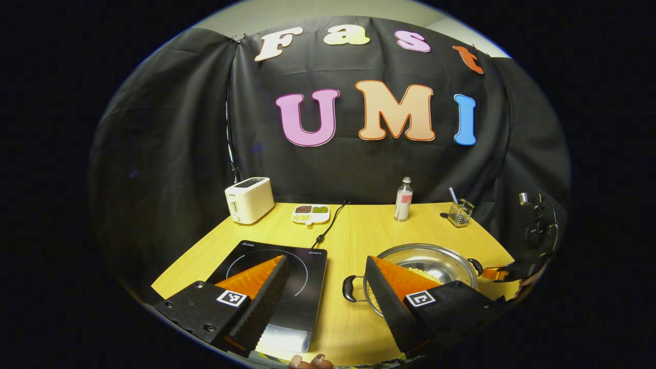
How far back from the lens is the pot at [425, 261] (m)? 0.317 m.
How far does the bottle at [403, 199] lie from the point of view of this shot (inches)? 22.5 in.
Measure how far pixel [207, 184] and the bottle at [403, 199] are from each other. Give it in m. 0.898 m.
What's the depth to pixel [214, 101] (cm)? 58.3 cm.
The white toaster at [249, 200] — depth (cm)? 58.0 cm.
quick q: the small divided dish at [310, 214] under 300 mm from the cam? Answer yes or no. No.
